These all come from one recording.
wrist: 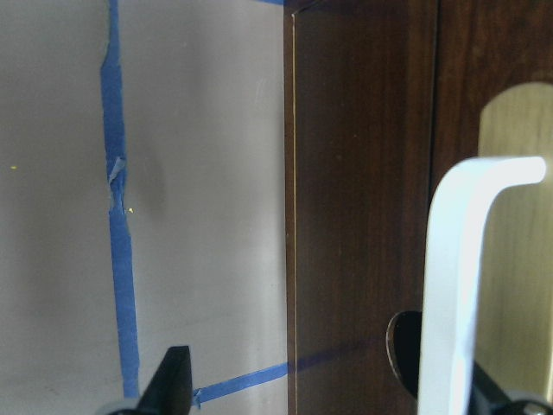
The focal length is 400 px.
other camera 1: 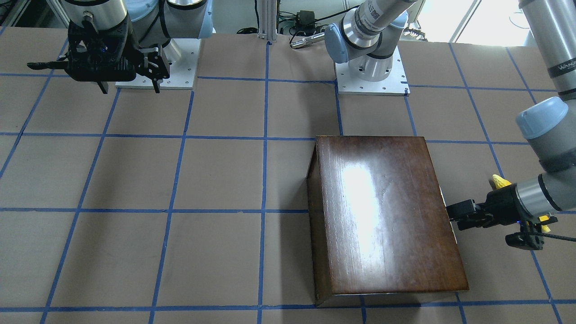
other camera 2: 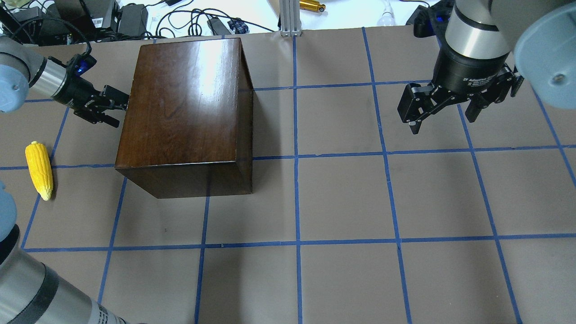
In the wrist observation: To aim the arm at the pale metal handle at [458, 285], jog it 0.04 metres to the right and 0.04 metres up.
